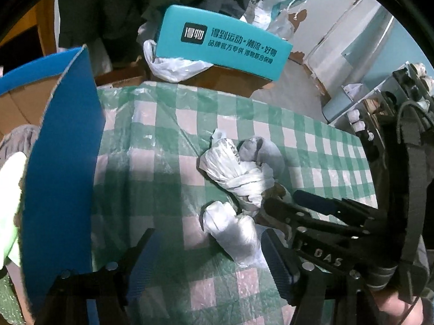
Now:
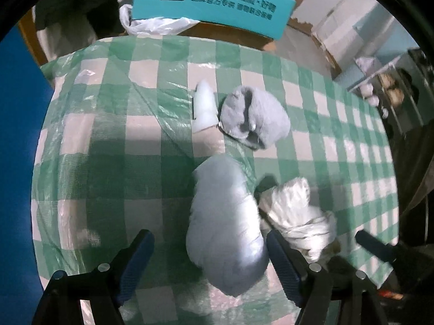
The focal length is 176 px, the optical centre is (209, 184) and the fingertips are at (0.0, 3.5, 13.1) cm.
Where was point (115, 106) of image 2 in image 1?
[169, 147]
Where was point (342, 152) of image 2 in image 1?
[326, 179]
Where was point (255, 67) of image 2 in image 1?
[263, 118]
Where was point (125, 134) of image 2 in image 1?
[179, 169]
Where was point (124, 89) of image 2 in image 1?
[174, 133]
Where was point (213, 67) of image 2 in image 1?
[235, 119]
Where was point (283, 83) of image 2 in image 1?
[282, 129]
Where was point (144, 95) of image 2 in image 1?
[190, 139]
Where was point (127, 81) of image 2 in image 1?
[175, 126]
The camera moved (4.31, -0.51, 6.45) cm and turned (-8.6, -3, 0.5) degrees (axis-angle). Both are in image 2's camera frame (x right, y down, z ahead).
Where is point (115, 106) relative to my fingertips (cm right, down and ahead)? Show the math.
In image 1: (169, 147)
Lens distortion: too large to triangulate
Depth ~ 12.1 cm
Right of the camera ~ -7.9 cm
Down from the camera ~ -6.5 cm
From the fingertips = (right, down, depth) - fingertips = (-7.9, -6.5, 12.1) - (0.0, 3.5, 13.1) = (-7.9, -10.0, -1.0) cm
Between the fingers? no
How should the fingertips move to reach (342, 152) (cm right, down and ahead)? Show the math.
In image 1: (326, 179)
Lens distortion: too large to triangulate
Depth ~ 20.5 cm
Right of the camera ~ 20.0 cm
Down from the camera ~ -4.8 cm
From the fingertips = (right, down, depth) - fingertips = (20.0, -4.8, 20.5) - (0.0, 3.5, 13.1) = (20.0, -8.3, 7.4) cm
Between the fingers? no
